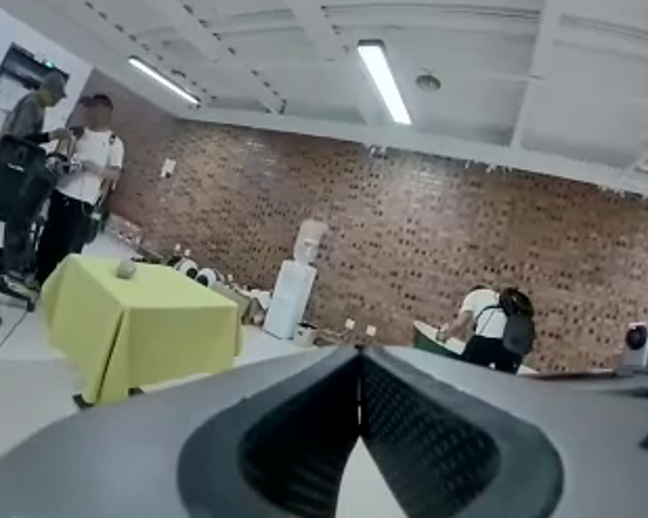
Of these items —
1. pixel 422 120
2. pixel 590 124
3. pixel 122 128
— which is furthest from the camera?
pixel 122 128

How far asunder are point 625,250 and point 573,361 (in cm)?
124.7

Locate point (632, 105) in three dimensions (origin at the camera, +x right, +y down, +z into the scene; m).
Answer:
(2.563, -1.151, 1.720)

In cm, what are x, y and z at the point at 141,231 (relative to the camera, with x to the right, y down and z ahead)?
(-317.2, -37.7, 518.9)

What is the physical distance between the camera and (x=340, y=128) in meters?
3.822

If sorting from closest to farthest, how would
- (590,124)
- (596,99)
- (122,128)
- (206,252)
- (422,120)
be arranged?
(596,99) < (590,124) < (422,120) < (206,252) < (122,128)

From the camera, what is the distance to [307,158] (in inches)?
158.02

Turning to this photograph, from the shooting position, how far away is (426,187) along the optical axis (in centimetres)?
334.5

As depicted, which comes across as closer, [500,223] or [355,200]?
[500,223]

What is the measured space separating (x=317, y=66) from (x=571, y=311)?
371.0cm

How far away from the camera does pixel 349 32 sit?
2.275m

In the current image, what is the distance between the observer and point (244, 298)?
144.00 inches

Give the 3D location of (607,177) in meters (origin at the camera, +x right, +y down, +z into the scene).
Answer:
(2.971, -0.732, 2.515)

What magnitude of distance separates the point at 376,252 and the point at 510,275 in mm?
1453

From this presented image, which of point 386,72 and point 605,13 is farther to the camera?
point 386,72

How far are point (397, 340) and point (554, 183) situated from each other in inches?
93.58

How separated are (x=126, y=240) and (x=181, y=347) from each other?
15.602 ft

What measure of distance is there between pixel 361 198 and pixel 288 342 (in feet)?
6.072

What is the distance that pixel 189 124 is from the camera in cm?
505.8

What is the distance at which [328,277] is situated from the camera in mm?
3745

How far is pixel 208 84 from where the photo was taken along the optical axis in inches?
175.70

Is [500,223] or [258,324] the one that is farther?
[258,324]

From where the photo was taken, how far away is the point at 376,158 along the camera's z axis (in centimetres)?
361.9
